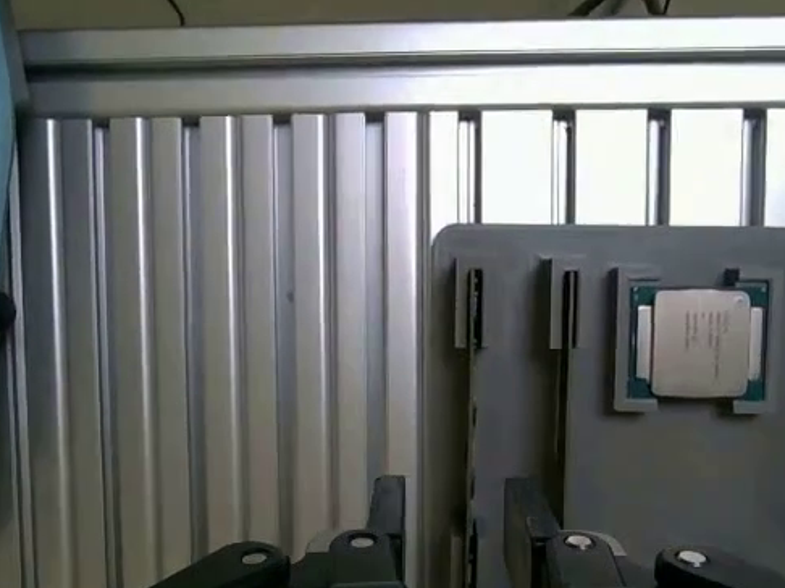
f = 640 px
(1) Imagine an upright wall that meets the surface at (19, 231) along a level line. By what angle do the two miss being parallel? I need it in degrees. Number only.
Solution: 90
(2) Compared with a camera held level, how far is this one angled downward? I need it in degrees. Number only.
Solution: 86
